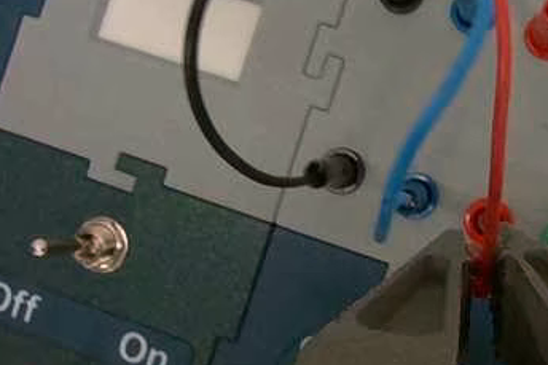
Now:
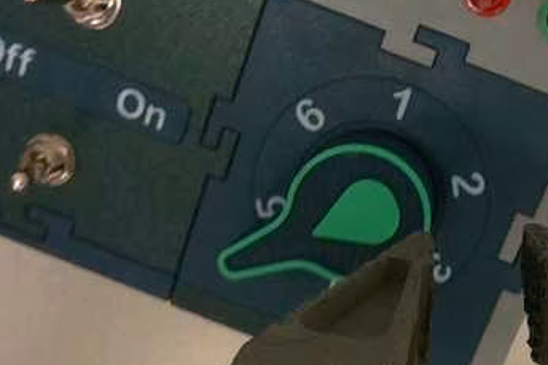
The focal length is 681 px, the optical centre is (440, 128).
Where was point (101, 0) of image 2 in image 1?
[108, 245]
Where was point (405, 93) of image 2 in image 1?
hidden
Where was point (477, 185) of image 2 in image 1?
out of view
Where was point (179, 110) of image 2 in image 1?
[181, 353]
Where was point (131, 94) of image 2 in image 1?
[134, 338]
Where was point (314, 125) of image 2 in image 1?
hidden
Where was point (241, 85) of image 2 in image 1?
[244, 324]
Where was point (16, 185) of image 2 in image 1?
out of view
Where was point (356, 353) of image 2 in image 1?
on the gripper
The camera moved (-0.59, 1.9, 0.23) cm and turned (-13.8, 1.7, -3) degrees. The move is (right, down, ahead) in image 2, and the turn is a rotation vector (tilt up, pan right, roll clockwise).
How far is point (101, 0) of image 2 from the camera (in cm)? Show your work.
Match in image 1: (108, 245)
Lens distortion: small
With the camera's turn undone = (108, 245) rotated by (13.8, -1.7, 3) degrees = (84, 62)
Disparity in y = 62 - 0 = 62 px
Pixels from centre = 62 - 128 = -66 px
Depth = (focal length × move down - pixels from centre × move ahead) / disparity = (681 × 1.9 - (-66) × 0.23) / 62 = (1293.9 - (-15.18)) / 62 = 1309.08 / 62 = 21.1 cm
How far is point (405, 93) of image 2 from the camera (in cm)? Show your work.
Match in image 1: hidden, so can't triangulate
Depth ≈ 20.4 cm
